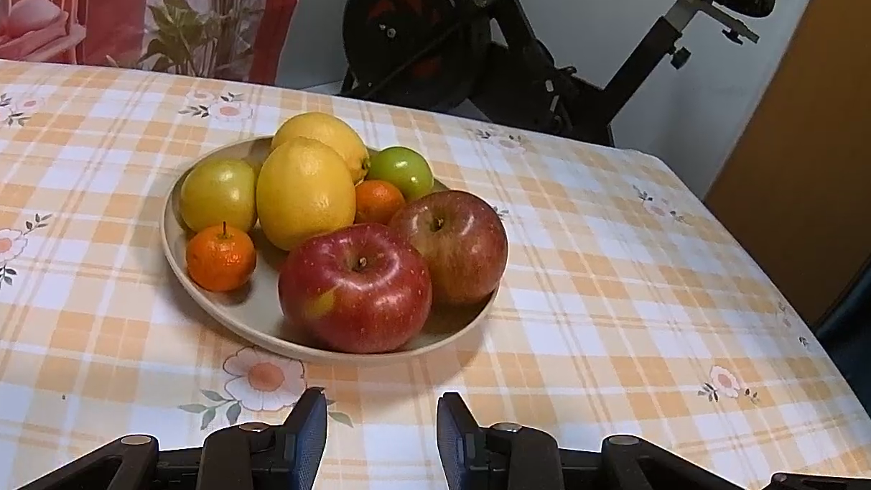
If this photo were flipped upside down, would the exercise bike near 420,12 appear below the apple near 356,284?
Yes
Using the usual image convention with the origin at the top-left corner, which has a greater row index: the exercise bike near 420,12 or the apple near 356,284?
The apple
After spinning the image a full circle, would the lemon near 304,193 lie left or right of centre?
Left
